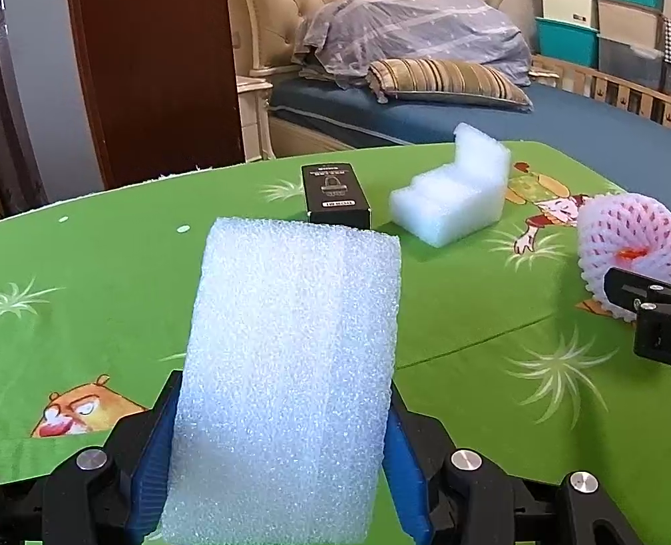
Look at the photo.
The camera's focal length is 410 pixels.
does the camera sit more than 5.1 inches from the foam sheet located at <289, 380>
no
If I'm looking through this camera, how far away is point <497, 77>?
49.2 inches
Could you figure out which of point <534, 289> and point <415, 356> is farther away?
point <534, 289>
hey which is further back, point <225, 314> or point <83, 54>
point <83, 54>
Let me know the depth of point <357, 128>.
53.9 inches
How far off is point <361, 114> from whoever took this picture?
52.4 inches
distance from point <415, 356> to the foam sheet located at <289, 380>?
4.8 inches
